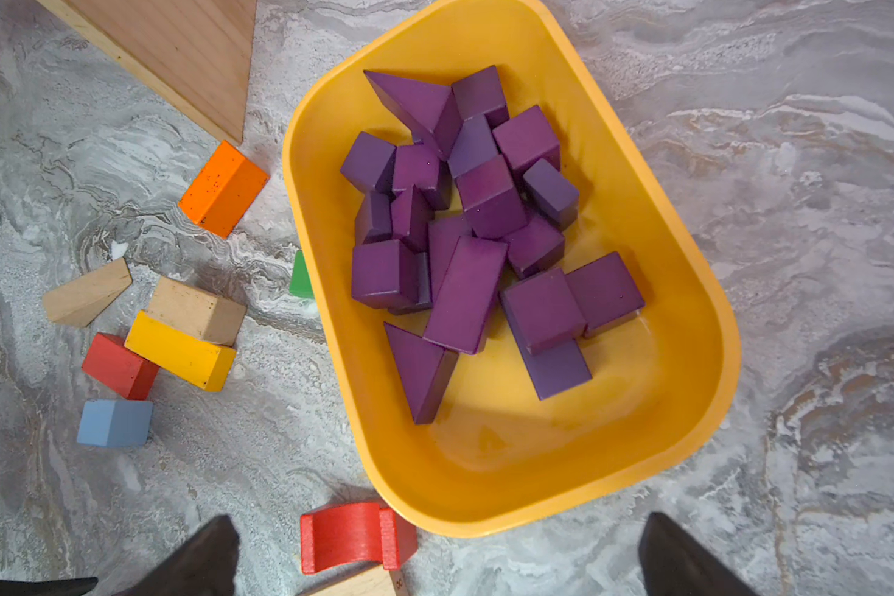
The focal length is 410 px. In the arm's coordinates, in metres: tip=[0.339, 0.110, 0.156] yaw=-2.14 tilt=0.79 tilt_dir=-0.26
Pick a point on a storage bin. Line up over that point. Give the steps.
Storage bin: at (543, 490)
Spot straight below the gripper: (501, 483)
Offset right in the picture ≈ 0.021 m
Offset up in the picture ≈ 0.000 m
Picture right, in the arm's axes = (cos(yaw), sin(yaw)) = (cos(-2.14), sin(-2.14)) = (-0.539, -0.842)
Picture up, in the arm's axes = (-sin(yaw), cos(yaw)) = (0.842, -0.539)
Move = offset right × picture right + offset up × picture up = 0.021 × (-0.539, -0.842) + 0.000 × (0.842, -0.539) = (-0.011, -0.018) m
Goal = tip + move = (0.339, 0.110) + (-0.011, -0.018) = (0.328, 0.092) m
Length of the move = √((-0.011)² + (-0.018)²) = 0.021 m
Lined up before moving (within 0.02 m)? 0.021 ≥ 0.02, so no
